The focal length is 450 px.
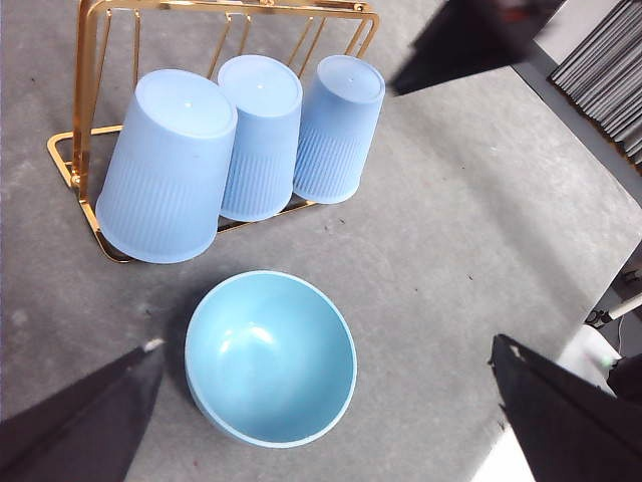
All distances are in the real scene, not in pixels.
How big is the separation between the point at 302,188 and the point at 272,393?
176 mm

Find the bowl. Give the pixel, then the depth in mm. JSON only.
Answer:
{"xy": [272, 355], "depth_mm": 353}

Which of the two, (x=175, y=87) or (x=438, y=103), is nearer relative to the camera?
(x=175, y=87)

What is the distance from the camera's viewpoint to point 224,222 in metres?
0.414

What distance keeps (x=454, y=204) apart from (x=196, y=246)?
1.215 ft

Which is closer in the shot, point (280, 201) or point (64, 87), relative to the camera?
point (280, 201)

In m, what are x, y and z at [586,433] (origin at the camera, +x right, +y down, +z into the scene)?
(0.047, 0.035, 0.083)

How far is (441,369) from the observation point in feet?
1.416

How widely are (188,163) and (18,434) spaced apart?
199 millimetres

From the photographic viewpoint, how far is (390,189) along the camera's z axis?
544 millimetres

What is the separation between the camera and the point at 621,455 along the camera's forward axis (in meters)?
0.074

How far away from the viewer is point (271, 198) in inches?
14.24

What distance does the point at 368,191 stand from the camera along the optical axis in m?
0.525

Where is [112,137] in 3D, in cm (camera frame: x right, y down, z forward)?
(-19.3, -9.4, 41.0)

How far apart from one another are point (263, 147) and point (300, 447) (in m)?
0.219

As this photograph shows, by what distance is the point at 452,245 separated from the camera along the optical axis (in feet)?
1.767

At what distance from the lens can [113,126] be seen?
417mm

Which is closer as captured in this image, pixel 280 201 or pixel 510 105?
pixel 280 201
